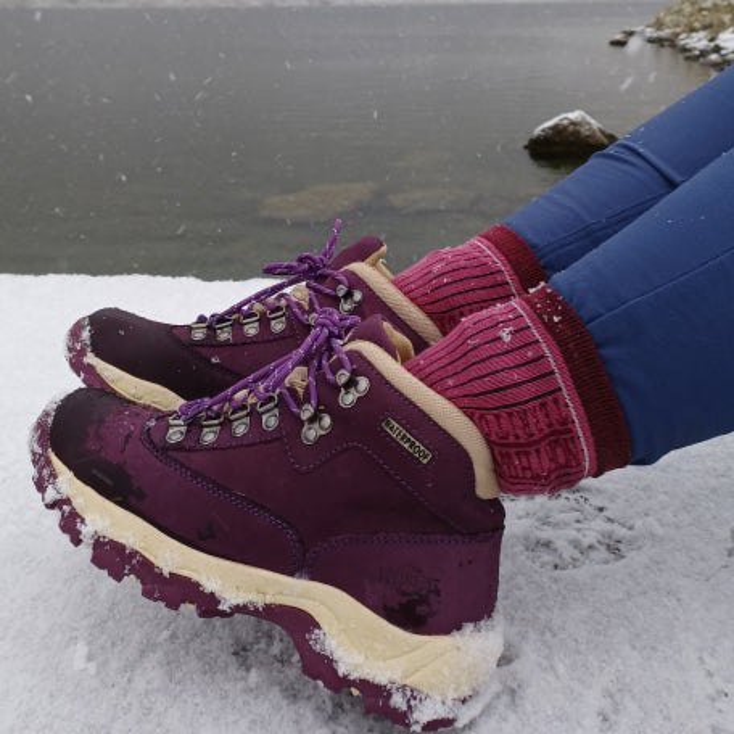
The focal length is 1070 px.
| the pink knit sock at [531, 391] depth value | 0.596 metres |
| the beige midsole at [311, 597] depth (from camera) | 0.632 metres |
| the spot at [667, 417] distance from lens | 0.591 metres |
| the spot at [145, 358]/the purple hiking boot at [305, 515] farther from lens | The spot at [145, 358] |
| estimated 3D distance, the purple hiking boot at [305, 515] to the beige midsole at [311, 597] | 0.048 metres |
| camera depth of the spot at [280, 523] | 0.640 metres |
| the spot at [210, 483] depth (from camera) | 0.653 metres |
